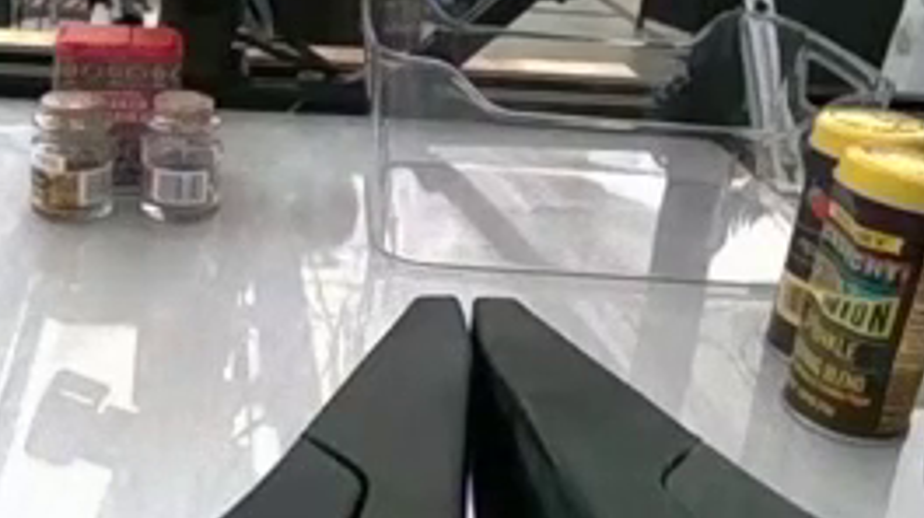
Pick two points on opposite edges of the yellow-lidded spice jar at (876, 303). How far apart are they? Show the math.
Real size ≈ 11.4 cm
Endpoints: (844, 433), (914, 155)
Apparent size = √((914 − 844)² + (433 − 155)²) = 287 px
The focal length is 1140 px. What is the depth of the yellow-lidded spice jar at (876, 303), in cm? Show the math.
Depth = focal length × real size / apparent size = 1140 × 11.4 / 287 = 45.3 cm
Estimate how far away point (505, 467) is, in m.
0.084
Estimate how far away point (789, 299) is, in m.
0.493
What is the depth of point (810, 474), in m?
0.413
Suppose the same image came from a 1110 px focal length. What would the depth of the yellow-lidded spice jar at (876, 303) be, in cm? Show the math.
Depth = focal length × real size / apparent size = 1110 × 11.4 / 287 = 44.1 cm
